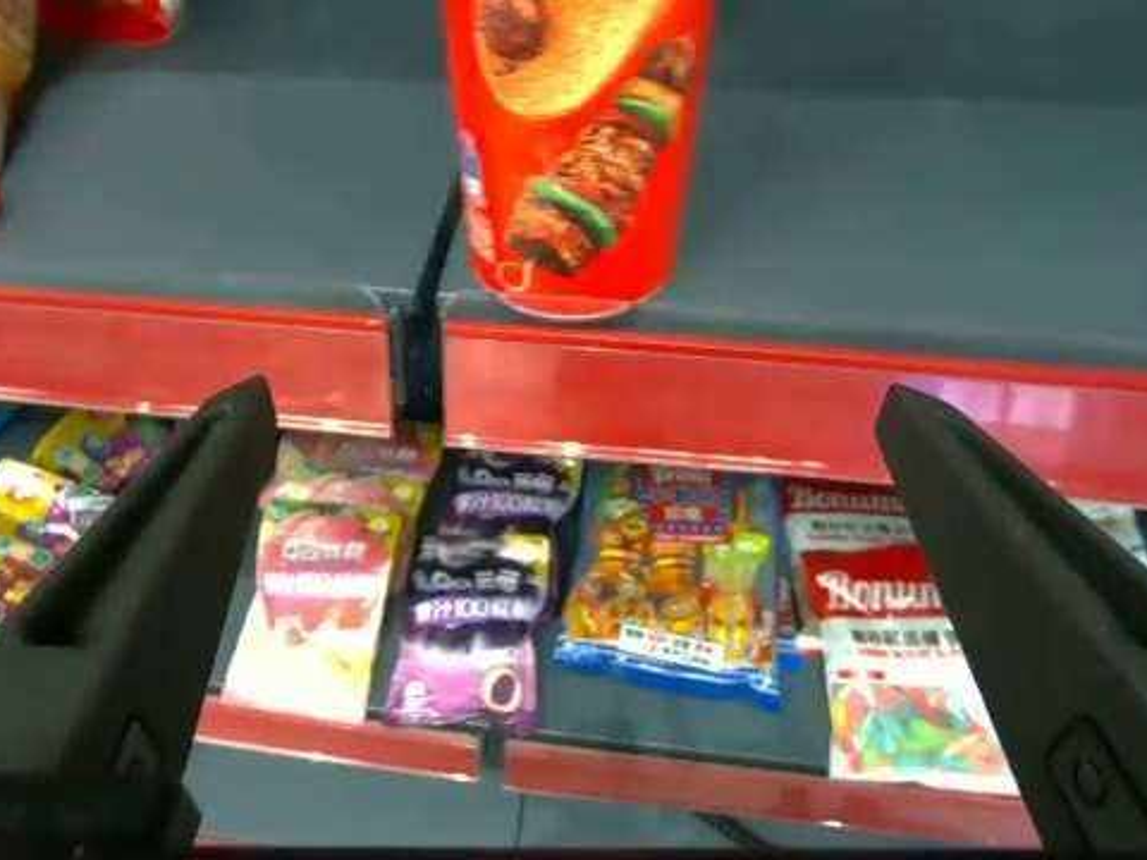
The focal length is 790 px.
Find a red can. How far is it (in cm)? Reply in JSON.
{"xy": [572, 144], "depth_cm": 18.8}
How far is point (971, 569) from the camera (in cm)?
10.0
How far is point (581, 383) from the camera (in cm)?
23.4
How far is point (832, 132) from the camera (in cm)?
29.4
